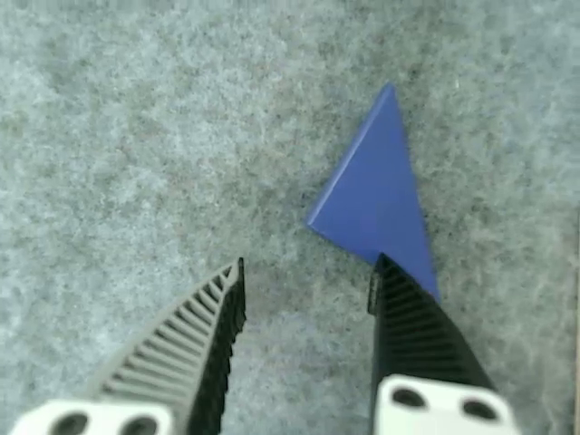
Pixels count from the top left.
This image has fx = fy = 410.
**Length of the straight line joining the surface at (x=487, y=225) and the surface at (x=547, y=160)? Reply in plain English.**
About 0.029 metres, straight-line.

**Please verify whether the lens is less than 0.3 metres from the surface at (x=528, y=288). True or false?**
true

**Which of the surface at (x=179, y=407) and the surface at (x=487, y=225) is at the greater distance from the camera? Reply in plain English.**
Farther: the surface at (x=487, y=225)

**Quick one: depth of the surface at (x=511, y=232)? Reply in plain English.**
The camera is 0.136 metres from the surface at (x=511, y=232).

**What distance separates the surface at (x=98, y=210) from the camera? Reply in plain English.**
The camera is 0.125 metres from the surface at (x=98, y=210).

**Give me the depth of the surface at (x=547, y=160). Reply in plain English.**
Approximately 0.135 metres.

